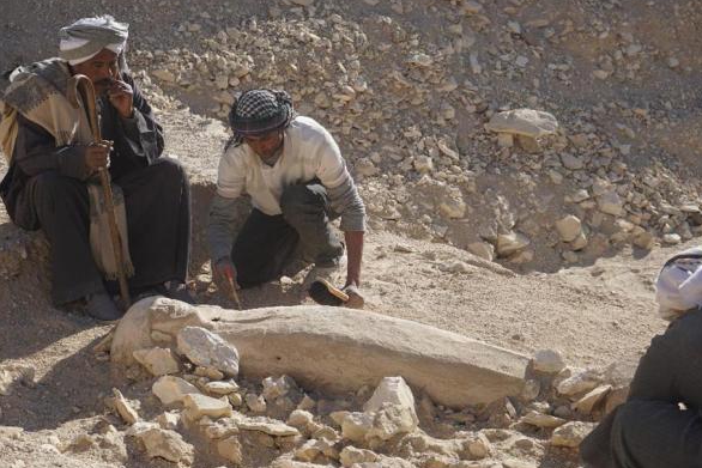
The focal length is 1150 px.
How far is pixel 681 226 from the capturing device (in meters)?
6.63

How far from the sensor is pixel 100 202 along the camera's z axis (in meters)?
4.65

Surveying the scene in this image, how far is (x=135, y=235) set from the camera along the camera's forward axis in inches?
190

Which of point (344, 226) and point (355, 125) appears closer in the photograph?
point (344, 226)

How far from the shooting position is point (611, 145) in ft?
22.9

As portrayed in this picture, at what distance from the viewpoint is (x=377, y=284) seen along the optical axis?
5.16m

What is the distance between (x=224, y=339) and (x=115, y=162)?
1.12 m

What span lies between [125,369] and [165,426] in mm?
503

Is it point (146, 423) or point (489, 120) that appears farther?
point (489, 120)

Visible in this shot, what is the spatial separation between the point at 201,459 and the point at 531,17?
16.0ft

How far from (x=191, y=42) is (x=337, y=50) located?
88cm

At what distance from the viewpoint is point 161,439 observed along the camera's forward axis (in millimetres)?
3546

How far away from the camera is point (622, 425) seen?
2852 millimetres

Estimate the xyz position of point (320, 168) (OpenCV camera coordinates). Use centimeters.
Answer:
(-13, -27, 476)

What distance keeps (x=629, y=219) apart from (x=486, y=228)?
938mm

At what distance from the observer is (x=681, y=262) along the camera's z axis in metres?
2.99

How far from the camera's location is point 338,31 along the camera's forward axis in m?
7.03

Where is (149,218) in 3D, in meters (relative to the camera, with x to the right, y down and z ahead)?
(-0.84, -0.07, 4.80)

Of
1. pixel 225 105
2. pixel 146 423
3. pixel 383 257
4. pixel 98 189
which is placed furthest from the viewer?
pixel 225 105

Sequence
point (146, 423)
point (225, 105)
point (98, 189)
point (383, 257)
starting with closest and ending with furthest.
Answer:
1. point (146, 423)
2. point (98, 189)
3. point (383, 257)
4. point (225, 105)

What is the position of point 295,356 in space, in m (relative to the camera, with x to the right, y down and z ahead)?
(-0.19, 0.43, 4.01)

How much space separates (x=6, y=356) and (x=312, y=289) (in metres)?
1.20

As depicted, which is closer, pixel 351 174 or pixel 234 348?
pixel 234 348
